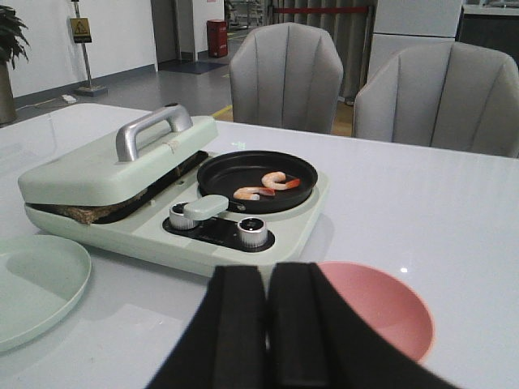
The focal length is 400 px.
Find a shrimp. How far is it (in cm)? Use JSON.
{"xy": [271, 180], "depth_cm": 56.0}
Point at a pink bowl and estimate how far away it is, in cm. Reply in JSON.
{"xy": [388, 305], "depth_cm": 38.6}
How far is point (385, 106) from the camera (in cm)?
125.4
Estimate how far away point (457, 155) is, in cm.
82.0
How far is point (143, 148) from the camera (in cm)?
50.2
